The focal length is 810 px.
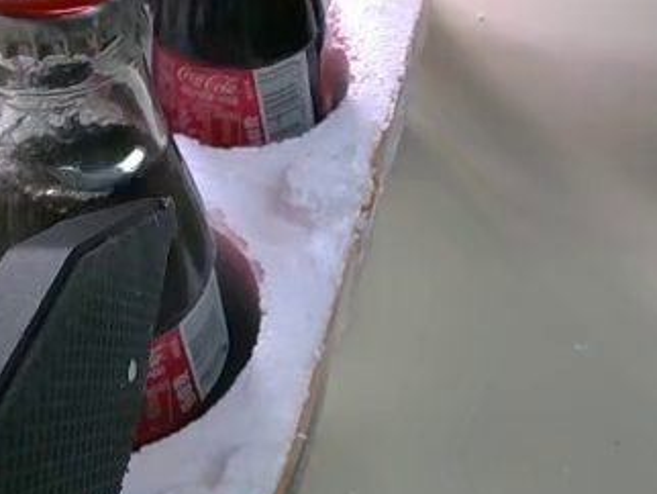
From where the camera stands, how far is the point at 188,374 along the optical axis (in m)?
0.16

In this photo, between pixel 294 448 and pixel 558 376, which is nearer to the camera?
pixel 294 448

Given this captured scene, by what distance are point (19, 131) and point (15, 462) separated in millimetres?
71

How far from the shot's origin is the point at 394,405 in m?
0.26

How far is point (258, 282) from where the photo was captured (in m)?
0.17

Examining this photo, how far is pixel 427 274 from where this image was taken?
28.9 centimetres

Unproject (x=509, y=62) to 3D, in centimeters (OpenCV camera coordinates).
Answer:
(8.6, -8.8, 37.2)

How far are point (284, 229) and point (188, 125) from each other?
0.149 ft

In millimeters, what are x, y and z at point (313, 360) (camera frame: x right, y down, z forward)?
(-3, 22, 161)

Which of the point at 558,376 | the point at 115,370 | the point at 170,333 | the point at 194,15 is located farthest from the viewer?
the point at 558,376

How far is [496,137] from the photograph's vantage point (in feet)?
1.11

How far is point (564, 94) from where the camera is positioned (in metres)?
0.36

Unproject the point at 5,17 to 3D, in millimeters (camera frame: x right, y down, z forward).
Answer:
(-42, -30, 105)

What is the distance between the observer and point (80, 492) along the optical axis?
7.6 cm

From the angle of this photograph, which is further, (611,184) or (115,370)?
(611,184)

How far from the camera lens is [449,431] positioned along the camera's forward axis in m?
0.25

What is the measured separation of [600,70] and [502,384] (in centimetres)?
18.6

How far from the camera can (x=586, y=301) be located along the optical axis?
0.29 meters

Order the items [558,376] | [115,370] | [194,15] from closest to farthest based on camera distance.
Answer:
1. [115,370]
2. [194,15]
3. [558,376]

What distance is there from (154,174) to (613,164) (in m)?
0.25

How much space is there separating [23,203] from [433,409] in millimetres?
162

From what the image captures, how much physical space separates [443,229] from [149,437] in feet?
0.56
